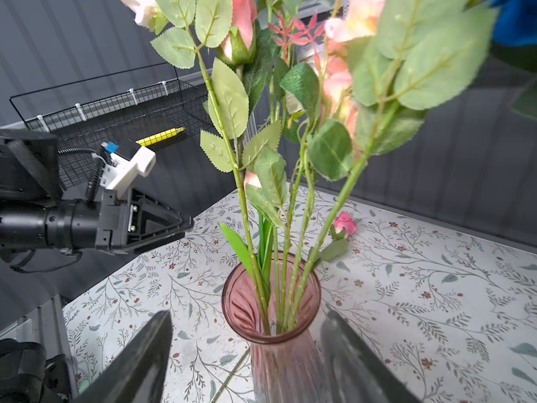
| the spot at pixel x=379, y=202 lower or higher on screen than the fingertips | Higher. |
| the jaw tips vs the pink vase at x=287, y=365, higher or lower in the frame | Higher. |
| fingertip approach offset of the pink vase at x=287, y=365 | 0.07 m. |
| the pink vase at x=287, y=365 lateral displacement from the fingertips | Right 0.04 m. |
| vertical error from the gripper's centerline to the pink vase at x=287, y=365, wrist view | Down 0.16 m. |
